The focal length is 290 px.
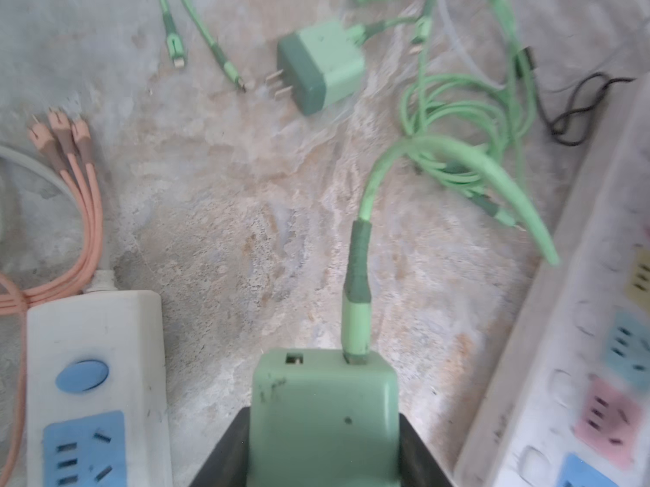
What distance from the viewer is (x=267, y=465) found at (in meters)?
0.072

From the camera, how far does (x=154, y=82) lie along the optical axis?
19.7 centimetres

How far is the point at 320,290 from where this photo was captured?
18.4 cm

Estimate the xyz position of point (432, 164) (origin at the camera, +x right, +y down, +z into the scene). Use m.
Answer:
(0.072, -0.049, 0.202)

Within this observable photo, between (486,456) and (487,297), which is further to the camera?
(487,297)

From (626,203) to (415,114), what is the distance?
14.5cm

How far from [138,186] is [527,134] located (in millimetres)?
281

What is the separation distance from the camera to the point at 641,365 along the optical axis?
0.172 m

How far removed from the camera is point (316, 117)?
0.684ft

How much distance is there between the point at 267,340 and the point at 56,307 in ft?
0.342

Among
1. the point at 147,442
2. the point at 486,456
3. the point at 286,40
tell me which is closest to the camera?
the point at 147,442

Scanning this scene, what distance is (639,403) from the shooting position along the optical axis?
0.550ft

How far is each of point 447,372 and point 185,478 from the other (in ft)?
0.536

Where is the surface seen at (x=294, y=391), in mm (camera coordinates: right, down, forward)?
(-8, 36, 75)

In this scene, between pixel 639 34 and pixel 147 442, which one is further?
pixel 639 34

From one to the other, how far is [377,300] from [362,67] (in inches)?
5.58

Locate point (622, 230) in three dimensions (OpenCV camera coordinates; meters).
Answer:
(0.187, -0.007, 0.189)

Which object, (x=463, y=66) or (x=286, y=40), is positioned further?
(x=463, y=66)

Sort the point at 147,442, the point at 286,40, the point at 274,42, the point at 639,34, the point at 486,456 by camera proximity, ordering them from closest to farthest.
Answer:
the point at 147,442 < the point at 486,456 < the point at 286,40 < the point at 274,42 < the point at 639,34

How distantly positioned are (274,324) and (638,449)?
0.706 feet

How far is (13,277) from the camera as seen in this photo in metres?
0.160

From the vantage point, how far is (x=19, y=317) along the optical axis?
0.515 feet

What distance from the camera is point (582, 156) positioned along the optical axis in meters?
0.235
